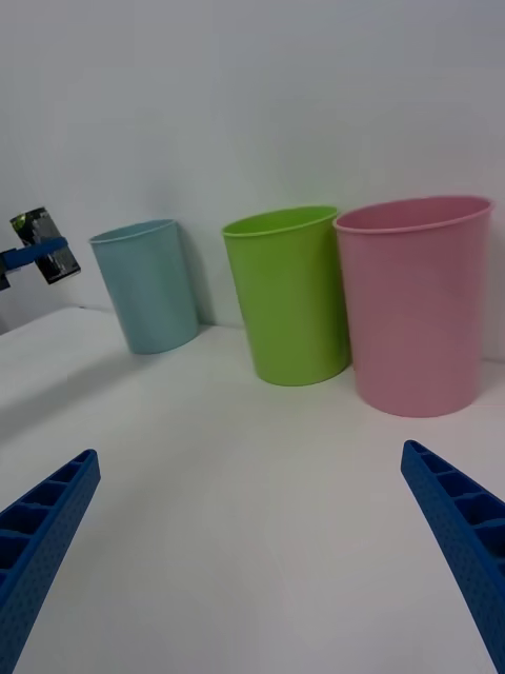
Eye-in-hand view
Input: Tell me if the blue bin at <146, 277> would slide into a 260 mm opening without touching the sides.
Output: Yes.
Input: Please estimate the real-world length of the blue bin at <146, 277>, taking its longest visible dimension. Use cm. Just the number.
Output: 25.3
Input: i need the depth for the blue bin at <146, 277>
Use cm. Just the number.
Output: 69.7
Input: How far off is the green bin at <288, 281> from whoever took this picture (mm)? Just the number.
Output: 500
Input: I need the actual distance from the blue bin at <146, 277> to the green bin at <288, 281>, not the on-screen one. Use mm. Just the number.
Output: 297
